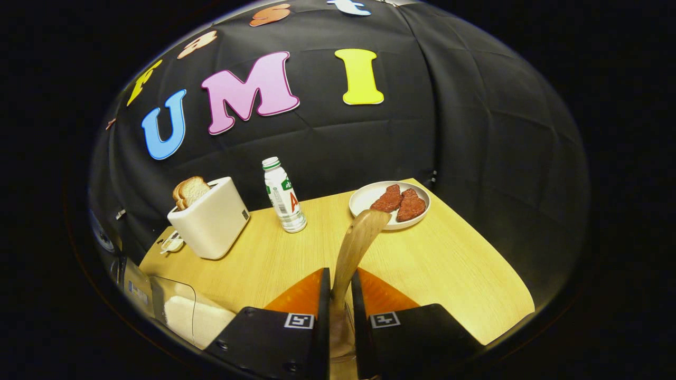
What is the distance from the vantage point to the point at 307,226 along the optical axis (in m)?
0.42

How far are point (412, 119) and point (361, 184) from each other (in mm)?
378

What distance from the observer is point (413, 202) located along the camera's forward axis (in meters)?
0.37

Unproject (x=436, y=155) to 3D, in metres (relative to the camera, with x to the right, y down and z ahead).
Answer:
(0.455, -0.200, 0.679)

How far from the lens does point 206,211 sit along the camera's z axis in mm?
309

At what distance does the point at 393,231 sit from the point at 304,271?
0.670 feet

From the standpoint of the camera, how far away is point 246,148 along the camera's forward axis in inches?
20.34

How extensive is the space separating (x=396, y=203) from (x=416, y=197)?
5.6 cm

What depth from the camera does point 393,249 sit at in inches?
11.61

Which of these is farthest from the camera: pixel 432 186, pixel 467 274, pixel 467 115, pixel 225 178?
pixel 432 186

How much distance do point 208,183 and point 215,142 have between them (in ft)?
0.69

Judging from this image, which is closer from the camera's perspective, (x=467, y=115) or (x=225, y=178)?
(x=225, y=178)

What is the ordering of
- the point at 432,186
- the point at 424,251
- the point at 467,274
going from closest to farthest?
the point at 467,274, the point at 424,251, the point at 432,186

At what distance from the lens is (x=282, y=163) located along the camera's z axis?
0.57 m

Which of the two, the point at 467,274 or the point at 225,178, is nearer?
the point at 467,274

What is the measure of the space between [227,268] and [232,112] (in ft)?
1.85

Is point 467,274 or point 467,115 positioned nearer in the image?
point 467,274

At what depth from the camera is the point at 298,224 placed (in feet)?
1.32

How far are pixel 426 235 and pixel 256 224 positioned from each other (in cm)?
46.6

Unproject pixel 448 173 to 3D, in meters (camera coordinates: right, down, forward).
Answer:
(0.506, -0.104, 0.659)

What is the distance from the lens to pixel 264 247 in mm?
366

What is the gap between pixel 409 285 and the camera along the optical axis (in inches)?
8.46

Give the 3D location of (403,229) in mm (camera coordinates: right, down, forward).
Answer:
(139, 88, 339)
